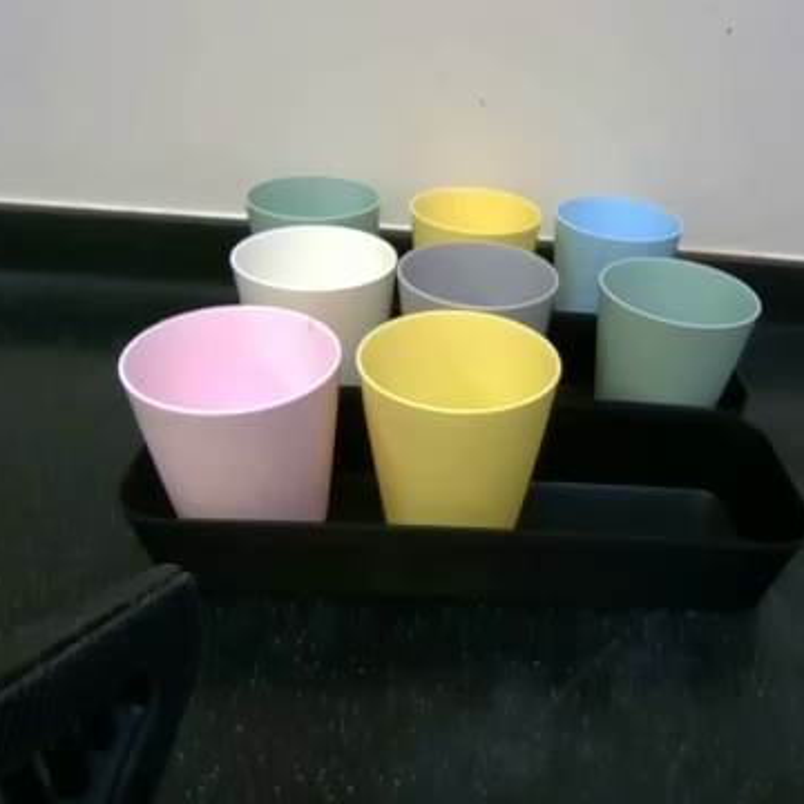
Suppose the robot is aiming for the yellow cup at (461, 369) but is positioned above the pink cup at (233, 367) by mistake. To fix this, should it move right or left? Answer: Right
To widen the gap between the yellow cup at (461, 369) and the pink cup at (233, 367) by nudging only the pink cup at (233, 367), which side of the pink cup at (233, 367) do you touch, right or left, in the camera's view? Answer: Right
